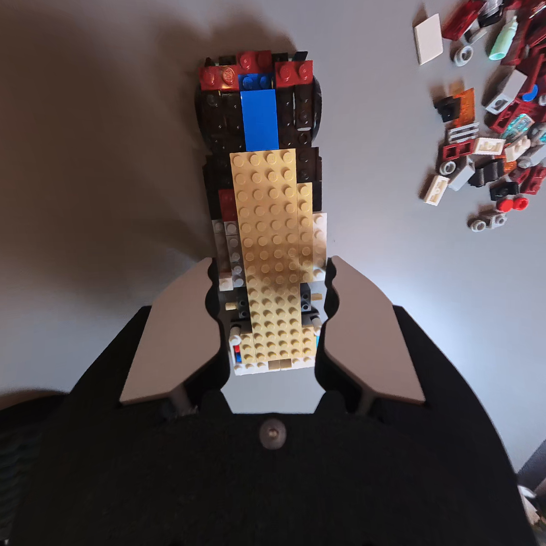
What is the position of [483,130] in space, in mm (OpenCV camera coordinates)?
(122, -82, 133)

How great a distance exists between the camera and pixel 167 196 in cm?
13.3

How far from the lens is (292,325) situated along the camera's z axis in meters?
0.139

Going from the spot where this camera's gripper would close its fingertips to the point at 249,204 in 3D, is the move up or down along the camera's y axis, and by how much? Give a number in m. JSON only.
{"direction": "up", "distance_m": 0.026}

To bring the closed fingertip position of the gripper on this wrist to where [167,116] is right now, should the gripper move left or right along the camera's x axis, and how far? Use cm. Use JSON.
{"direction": "left", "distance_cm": 5.5}

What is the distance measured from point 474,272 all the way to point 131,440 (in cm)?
21.7

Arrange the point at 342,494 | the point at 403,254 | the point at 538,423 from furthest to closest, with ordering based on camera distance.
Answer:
the point at 538,423 → the point at 403,254 → the point at 342,494

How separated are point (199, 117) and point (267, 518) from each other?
5.39 inches

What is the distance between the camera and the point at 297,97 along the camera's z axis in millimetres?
101

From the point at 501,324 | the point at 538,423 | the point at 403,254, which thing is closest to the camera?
the point at 403,254

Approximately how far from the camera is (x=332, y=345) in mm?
74

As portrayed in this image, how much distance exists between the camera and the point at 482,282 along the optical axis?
0.171 m

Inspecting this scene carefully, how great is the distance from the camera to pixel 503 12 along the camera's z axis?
11.2 cm

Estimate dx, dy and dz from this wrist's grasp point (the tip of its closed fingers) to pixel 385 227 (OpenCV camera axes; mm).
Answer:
(74, -22, 6)

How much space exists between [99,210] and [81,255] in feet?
0.106

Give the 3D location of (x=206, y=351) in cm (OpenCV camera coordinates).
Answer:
(-2.1, 2.5, 7.2)

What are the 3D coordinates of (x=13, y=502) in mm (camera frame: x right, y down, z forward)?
(-216, 191, 191)

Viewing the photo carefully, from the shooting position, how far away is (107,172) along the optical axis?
0.414 ft

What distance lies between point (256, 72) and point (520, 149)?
0.150m

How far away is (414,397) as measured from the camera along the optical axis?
0.197ft

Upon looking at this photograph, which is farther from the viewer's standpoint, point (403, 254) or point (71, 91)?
point (403, 254)

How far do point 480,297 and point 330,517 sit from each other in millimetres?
204

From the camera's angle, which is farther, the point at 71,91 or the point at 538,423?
the point at 538,423

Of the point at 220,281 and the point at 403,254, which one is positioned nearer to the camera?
the point at 220,281

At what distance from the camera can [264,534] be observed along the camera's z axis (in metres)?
0.037

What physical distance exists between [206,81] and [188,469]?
0.422 ft

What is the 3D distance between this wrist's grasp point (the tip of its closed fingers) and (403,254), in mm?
91
